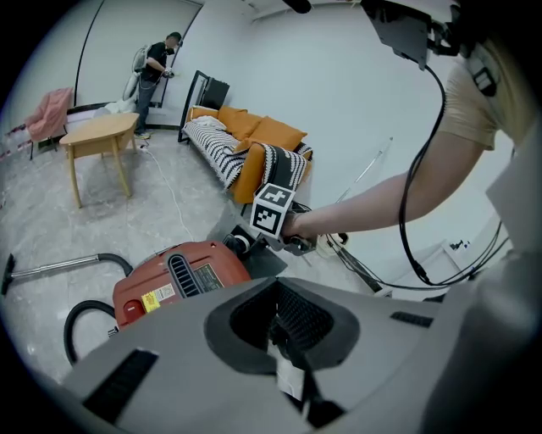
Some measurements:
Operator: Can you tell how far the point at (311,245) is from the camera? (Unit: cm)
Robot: 27.7
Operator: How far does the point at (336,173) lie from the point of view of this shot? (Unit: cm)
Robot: 104.2
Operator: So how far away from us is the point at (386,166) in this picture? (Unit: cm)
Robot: 77.2
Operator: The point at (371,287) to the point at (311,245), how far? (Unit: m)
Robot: 1.313
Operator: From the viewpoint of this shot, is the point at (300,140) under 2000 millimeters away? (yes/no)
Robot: Yes
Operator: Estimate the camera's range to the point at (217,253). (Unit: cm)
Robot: 24.0
